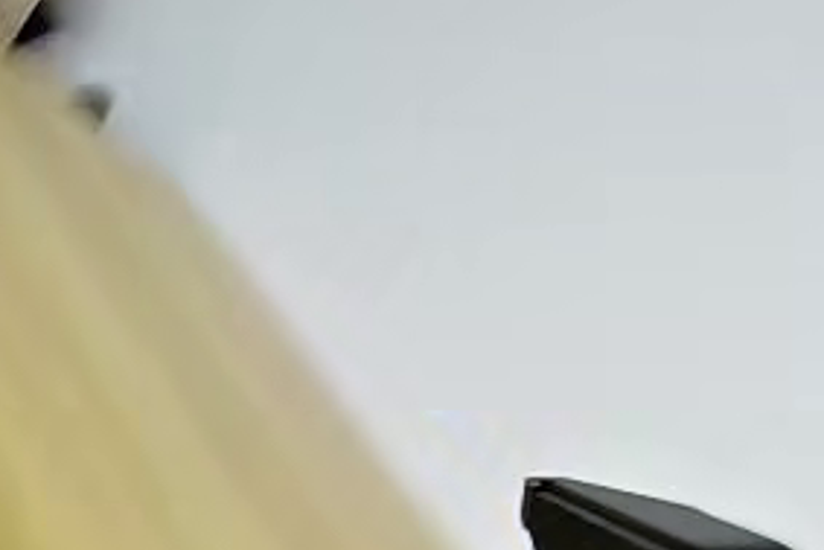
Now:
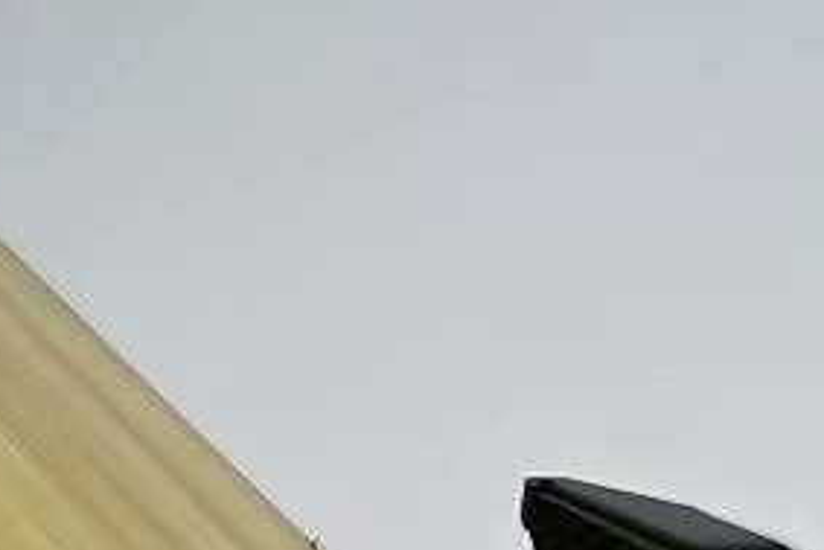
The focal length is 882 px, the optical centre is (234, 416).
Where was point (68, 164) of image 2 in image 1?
[328, 209]
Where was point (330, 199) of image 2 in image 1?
[628, 284]
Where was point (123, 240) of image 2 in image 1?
[377, 297]
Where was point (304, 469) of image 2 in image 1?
out of view
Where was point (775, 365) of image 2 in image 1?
out of view
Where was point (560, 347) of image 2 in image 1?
out of view
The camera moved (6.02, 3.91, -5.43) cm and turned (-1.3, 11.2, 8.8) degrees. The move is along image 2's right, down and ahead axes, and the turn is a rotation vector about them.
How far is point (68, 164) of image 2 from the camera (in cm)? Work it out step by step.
In image 1: (328, 209)
Lens distortion: small
With the camera's turn undone = (328, 209) rotated by (1.3, -11.2, -8.8) degrees = (121, 189)
Parallax in x = 121 − 68 = 53 px
Pixels from centre = 121 − 234 = -113 px
Depth = (focal length × move right − pixels from centre × move ahead) ÷ parallax = (882 × 6.02 − (-113) × (-5.43)) ÷ 53 = (5309.64 − 613.59) ÷ 53 = 4696.05 ÷ 53 = 88.6 cm
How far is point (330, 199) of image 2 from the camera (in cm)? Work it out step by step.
In image 1: (628, 284)
Lens distortion: small
With the camera's turn undone = (628, 284) rotated by (1.3, -11.2, -8.8) degrees = (413, 230)
Parallax in x = 413 − 330 = 83 px
Pixels from centre = 413 − 234 = 179 px
Depth = (focal length × move right − pixels from centre × move ahead) ÷ parallax = (882 × 6.02 − 179 × (-5.43)) ÷ 83 = (5309.64 − (-971.97)) ÷ 83 = 6281.61 ÷ 83 = 75.7 cm
